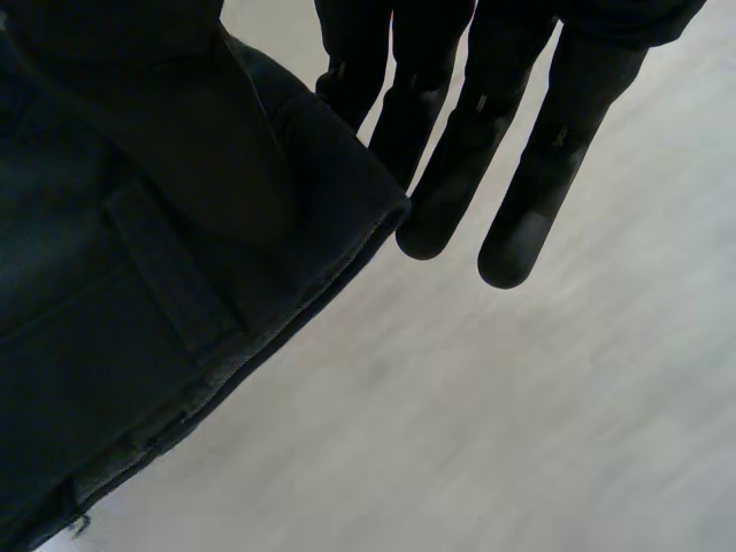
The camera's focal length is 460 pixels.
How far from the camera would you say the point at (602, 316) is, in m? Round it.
0.50
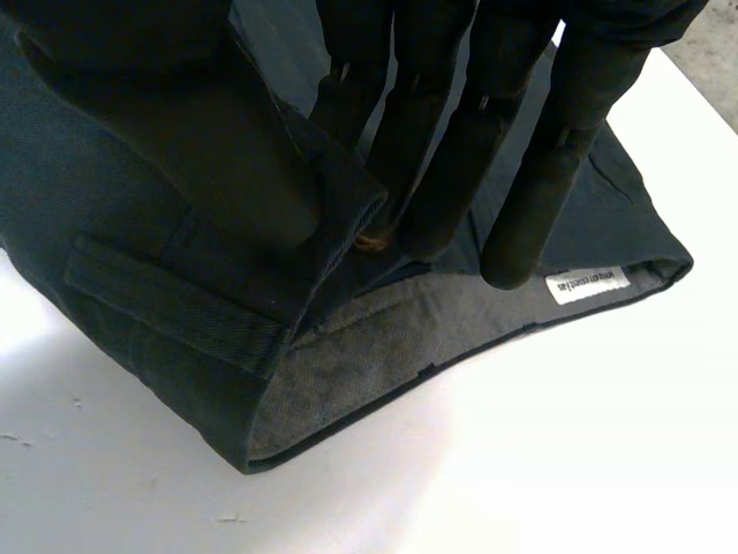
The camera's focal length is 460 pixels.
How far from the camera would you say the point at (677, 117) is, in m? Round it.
0.52
